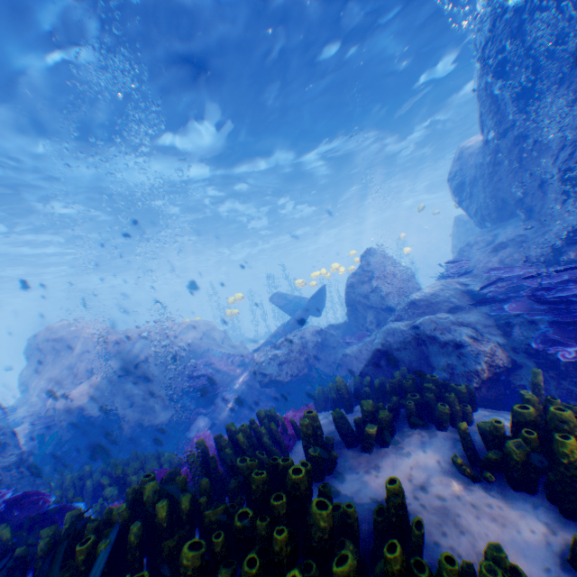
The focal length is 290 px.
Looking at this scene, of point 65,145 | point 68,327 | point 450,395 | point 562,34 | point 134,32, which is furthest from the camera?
point 68,327

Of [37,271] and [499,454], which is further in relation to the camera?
[37,271]

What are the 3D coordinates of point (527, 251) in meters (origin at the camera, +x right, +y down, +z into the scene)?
(6.73, -1.03, 8.12)

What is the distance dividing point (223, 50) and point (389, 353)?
1123 cm

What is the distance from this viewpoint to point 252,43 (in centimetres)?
996

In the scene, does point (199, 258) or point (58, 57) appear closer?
point (58, 57)

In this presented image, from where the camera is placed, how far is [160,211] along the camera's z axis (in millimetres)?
22062

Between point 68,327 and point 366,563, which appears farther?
point 68,327

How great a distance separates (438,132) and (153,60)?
1797cm

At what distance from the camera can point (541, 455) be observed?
272 centimetres

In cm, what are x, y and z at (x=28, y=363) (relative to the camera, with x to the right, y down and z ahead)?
(-1421, 411, 1577)

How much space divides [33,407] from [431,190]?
3883 cm

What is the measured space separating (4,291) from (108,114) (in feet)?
120

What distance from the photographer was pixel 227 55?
10188mm

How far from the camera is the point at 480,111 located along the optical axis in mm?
8594

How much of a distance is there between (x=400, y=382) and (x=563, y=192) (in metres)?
6.12

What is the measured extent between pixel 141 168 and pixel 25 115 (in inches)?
210

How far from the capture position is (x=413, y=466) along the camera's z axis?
331cm

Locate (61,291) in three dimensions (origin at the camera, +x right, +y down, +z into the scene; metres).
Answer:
(-33.25, 0.46, 42.31)

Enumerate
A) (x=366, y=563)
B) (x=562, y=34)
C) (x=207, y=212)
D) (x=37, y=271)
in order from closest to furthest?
(x=366, y=563), (x=562, y=34), (x=207, y=212), (x=37, y=271)

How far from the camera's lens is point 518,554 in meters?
2.25

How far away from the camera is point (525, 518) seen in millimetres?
2480

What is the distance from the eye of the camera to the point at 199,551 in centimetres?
209
